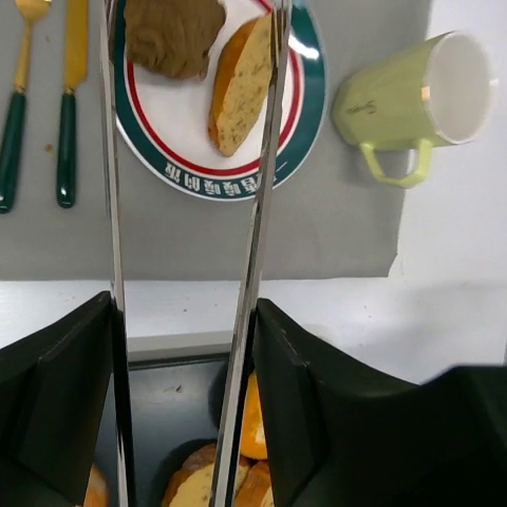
Which direction, left or right, would you tug the pale yellow cup to get it nearer the middle of the image? Answer: left
Should the camera swing right or left to bring the pale yellow cup toward the centre of the view? Answer: right
Which side should I shove the grey rectangular placemat located at (334, 226) from, left or right, so it slides out of the frame across the closer side edge? Answer: left
Suppose the right side of the image were blacked out. Would the part of the grey rectangular placemat located at (334, 226) be hidden? Answer: yes
